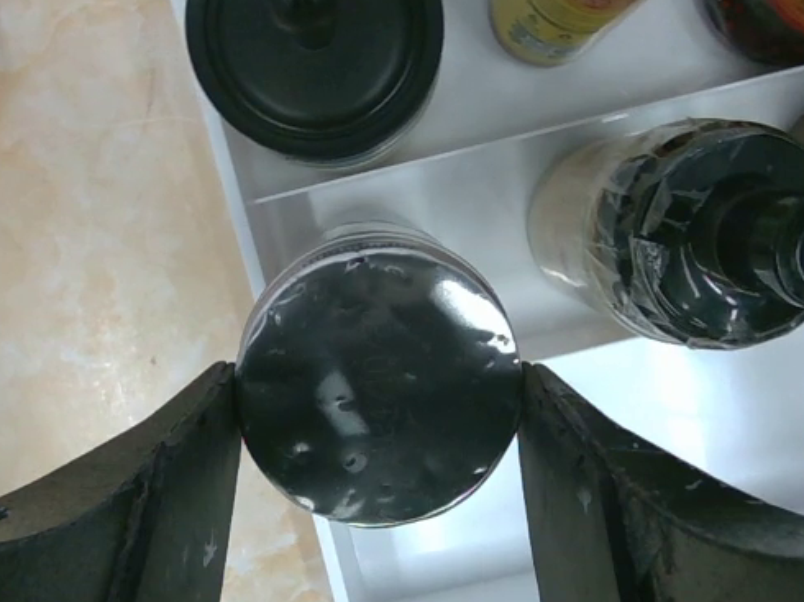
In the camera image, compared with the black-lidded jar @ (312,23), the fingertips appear lower.
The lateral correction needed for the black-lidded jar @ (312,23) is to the left.
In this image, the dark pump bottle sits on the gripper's right.
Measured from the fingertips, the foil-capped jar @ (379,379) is 0.7 inches away.
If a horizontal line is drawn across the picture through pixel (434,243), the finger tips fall below it.
